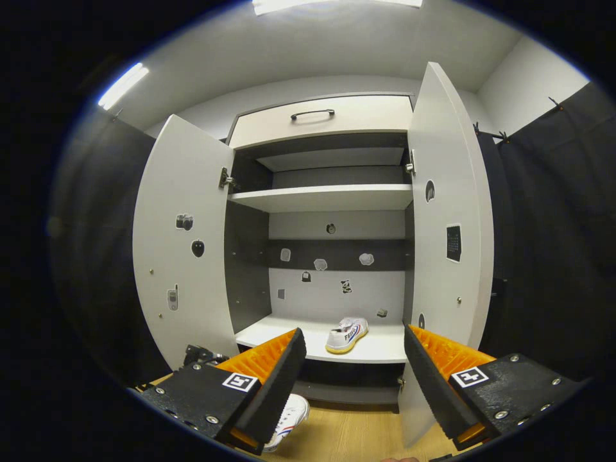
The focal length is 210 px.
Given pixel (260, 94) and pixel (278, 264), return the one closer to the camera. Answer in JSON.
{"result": "pixel (278, 264)"}
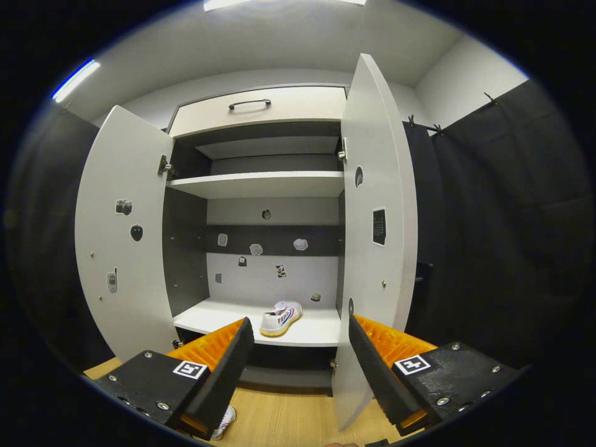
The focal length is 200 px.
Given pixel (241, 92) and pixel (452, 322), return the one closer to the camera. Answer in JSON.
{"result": "pixel (241, 92)"}
